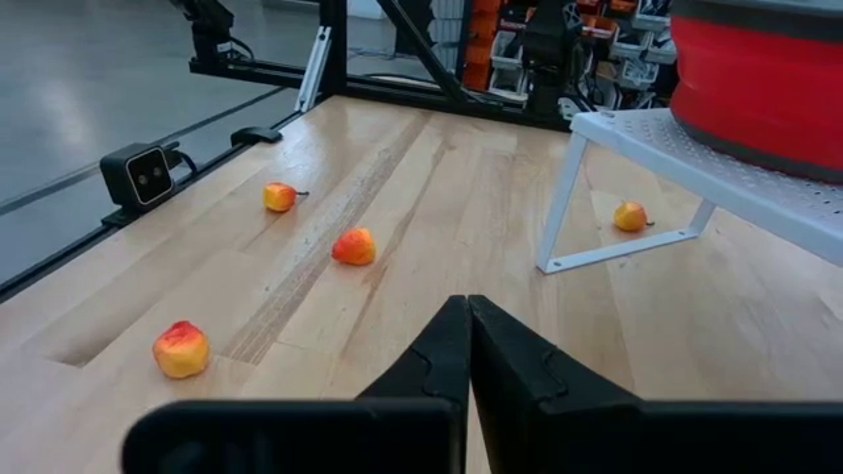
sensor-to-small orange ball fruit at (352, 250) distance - 14 in
